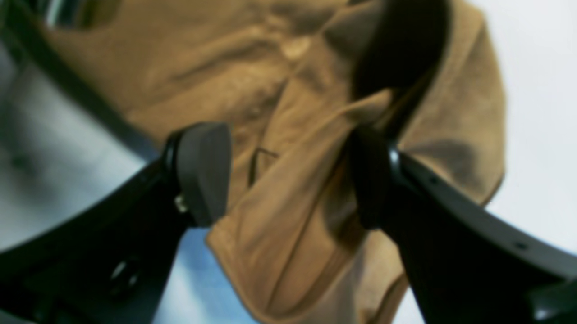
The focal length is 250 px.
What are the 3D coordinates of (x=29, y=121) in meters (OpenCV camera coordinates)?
(-0.122, -0.019, 0.114)

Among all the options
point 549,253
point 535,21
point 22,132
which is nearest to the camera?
point 549,253

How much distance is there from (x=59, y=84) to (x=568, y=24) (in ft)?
1.192

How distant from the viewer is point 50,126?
117 millimetres

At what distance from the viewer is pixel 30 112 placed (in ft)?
0.373

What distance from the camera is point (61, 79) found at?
4.50 inches

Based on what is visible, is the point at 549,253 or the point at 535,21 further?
the point at 535,21

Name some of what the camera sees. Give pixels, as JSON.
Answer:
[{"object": "T-shirt", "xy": [225, 81]}]

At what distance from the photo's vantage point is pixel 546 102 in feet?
0.692

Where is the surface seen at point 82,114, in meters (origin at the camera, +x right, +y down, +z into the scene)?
(-0.101, -0.023, 0.120)

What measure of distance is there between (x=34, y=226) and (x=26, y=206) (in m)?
0.010

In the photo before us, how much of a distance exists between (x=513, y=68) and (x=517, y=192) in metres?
0.110

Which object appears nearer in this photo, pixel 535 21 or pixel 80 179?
pixel 80 179

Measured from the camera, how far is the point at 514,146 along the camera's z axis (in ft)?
0.687

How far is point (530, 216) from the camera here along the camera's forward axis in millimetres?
235

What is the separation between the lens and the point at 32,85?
11.2cm

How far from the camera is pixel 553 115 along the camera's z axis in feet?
0.709

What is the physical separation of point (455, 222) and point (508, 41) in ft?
0.700
